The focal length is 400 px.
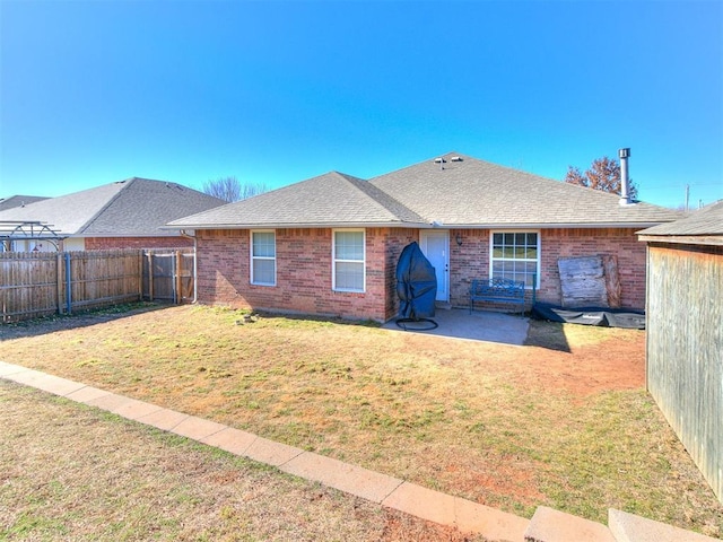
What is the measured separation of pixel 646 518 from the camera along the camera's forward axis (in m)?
2.82

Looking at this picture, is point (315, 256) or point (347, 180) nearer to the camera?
point (315, 256)

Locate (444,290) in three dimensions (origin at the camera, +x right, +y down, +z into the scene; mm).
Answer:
(2663, 634, 12695)

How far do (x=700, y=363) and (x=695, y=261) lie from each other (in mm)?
1002

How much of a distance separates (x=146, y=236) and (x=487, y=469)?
18.4 metres

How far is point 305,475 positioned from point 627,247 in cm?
1081

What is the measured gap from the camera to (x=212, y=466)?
3.64 meters

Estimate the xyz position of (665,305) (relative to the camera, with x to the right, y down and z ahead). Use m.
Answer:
(3.78, 0.43, 4.91)

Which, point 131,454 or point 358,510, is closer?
point 358,510

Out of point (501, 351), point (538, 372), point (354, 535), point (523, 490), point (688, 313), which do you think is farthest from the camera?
point (501, 351)

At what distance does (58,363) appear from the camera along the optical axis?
7039 millimetres

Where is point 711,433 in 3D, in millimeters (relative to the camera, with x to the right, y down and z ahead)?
(2938, 1362, 3326)

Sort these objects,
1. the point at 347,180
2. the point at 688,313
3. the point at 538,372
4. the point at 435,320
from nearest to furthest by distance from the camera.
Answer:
the point at 688,313 < the point at 538,372 < the point at 435,320 < the point at 347,180

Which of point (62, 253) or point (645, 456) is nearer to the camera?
point (645, 456)

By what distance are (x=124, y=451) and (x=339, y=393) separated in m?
2.66

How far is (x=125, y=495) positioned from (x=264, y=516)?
4.01 ft

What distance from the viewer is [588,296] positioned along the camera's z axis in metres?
10.9

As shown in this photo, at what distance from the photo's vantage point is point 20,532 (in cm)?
276

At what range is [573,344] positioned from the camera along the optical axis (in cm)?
846

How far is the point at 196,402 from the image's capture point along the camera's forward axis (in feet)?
17.2

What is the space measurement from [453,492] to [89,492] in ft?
9.81

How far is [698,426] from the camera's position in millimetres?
3615

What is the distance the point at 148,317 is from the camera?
1148 cm
